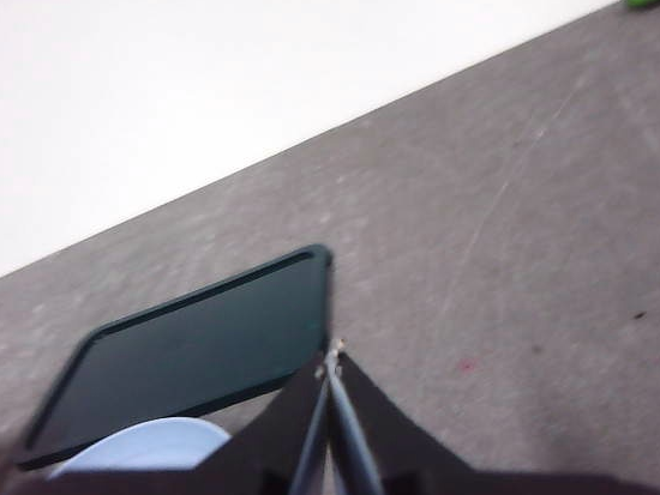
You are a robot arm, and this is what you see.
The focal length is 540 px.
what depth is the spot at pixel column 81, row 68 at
73.7cm
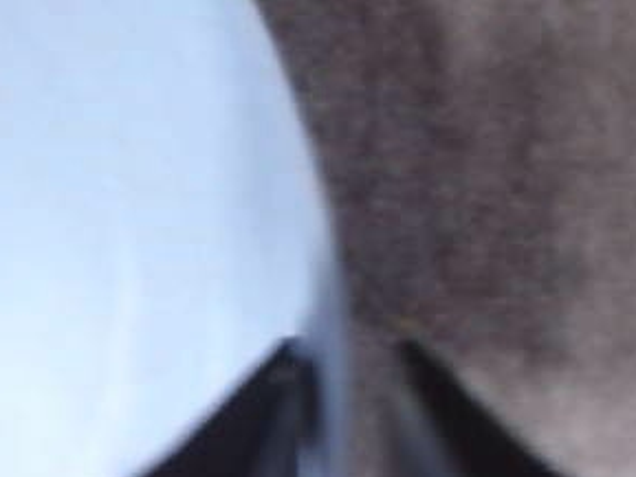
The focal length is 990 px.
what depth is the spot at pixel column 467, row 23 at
12.7cm
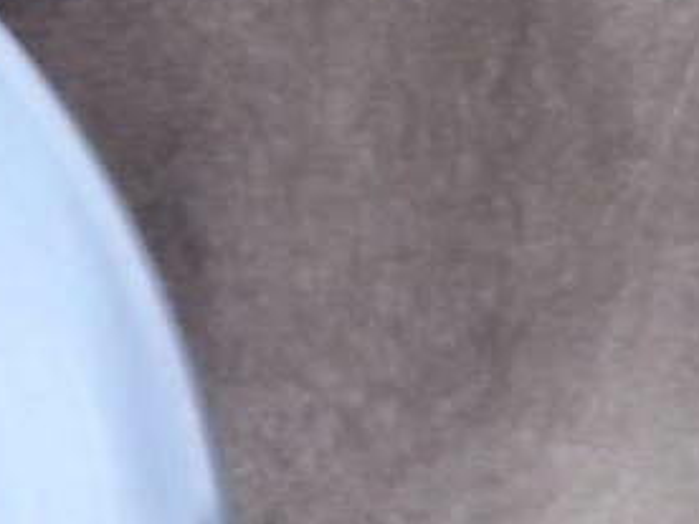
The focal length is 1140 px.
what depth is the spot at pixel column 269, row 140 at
23.4cm
